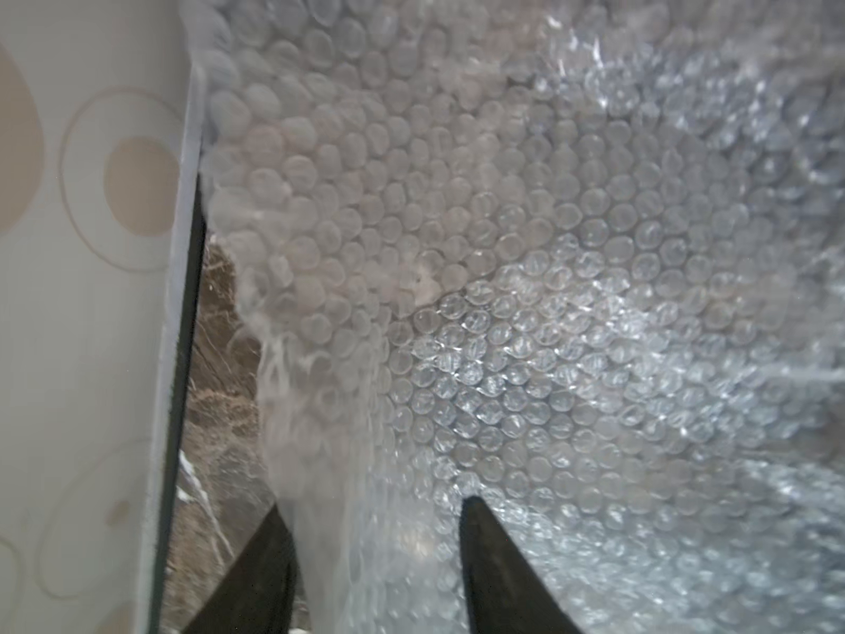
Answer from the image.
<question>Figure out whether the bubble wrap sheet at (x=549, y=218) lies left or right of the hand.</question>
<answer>Right.</answer>
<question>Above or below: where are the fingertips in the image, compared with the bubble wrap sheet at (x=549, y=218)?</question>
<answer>The fingertips appear below the bubble wrap sheet at (x=549, y=218) in the image.</answer>
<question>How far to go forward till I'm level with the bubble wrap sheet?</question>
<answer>Approx. 3.8 in.</answer>
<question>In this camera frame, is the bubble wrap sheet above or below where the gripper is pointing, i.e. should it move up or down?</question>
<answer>Shift up.</answer>
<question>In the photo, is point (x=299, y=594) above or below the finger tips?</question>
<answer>In the photo, point (x=299, y=594) is below the finger tips.</answer>
